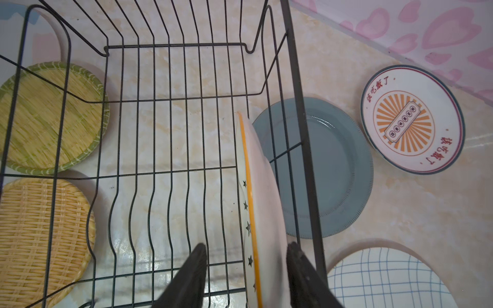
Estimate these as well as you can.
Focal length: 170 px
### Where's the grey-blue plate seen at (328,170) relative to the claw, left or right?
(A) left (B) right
B

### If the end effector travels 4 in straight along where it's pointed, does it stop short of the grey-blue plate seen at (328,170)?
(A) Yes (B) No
A

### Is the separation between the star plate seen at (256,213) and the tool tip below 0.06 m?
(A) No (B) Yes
B

